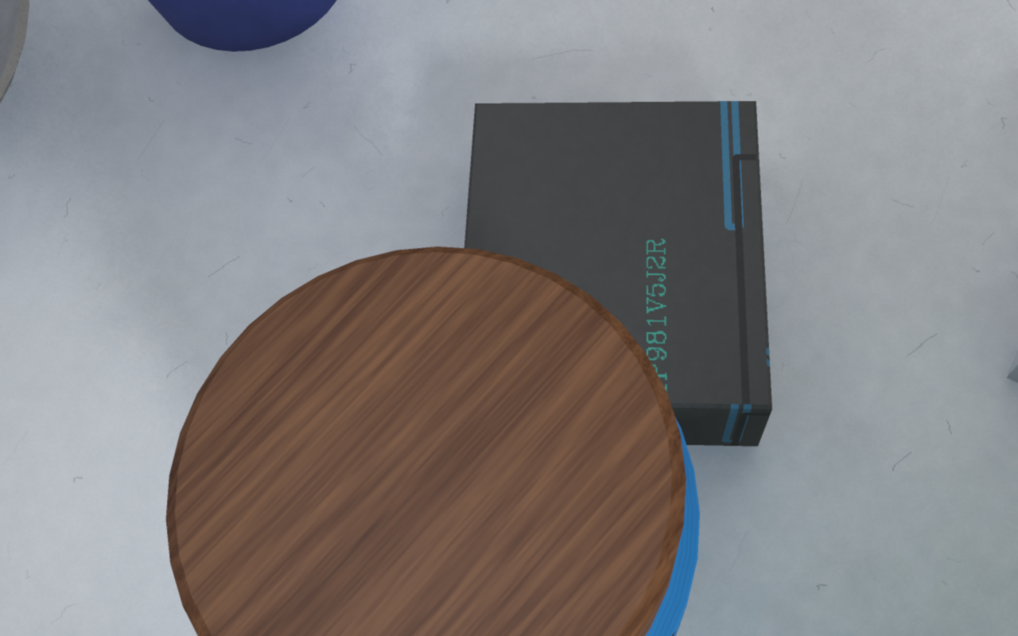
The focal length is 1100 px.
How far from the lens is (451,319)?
0.158m

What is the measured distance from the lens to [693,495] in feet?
0.536

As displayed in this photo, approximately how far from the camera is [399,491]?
0.484 feet

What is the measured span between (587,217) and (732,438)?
0.210ft

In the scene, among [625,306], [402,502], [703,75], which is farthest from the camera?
[703,75]

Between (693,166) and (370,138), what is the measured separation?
9.8 cm

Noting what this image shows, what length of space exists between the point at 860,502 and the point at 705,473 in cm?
3.7

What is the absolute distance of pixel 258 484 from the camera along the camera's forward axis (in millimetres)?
150

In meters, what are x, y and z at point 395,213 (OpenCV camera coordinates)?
(-0.032, -0.029, 0.307)

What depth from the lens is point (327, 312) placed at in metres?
0.160

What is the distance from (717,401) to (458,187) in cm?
10.4

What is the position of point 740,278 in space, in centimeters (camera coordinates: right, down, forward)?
(5.5, -0.9, 25.9)

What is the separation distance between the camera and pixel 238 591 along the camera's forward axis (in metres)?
0.144

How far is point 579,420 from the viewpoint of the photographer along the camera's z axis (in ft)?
0.491

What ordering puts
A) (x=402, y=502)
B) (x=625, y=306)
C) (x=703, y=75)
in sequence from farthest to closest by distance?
(x=703, y=75), (x=625, y=306), (x=402, y=502)

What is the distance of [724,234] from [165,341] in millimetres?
150

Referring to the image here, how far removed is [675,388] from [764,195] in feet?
0.255

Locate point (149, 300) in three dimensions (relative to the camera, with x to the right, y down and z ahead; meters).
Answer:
(-0.099, -0.005, 0.302)

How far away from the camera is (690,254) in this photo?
10.34 inches

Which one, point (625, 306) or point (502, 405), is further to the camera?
point (625, 306)

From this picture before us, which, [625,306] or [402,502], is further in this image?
[625,306]

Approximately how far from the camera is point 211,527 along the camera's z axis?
0.148 m
